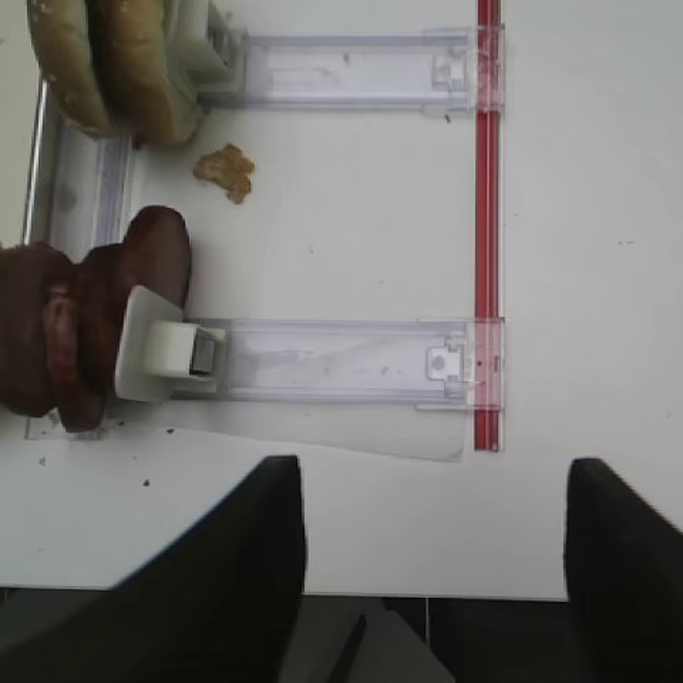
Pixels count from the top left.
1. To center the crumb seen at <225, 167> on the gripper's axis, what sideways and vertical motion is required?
90 millimeters to the left, then 24 millimeters up
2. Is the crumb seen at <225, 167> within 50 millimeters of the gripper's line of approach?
no
